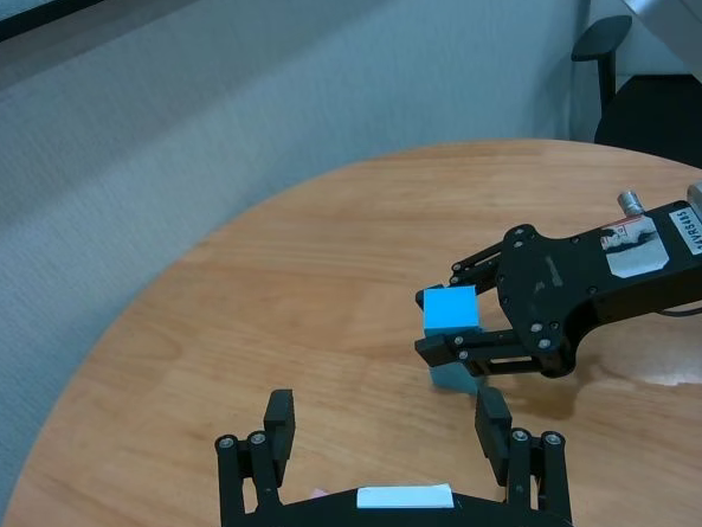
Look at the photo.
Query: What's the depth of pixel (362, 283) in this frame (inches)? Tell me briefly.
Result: The camera is separated from pixel (362, 283) by 15.6 inches.
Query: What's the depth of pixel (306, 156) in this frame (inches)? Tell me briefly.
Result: The camera is separated from pixel (306, 156) by 24.4 inches.
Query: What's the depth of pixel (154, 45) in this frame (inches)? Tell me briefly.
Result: The camera is separated from pixel (154, 45) by 17.5 inches.
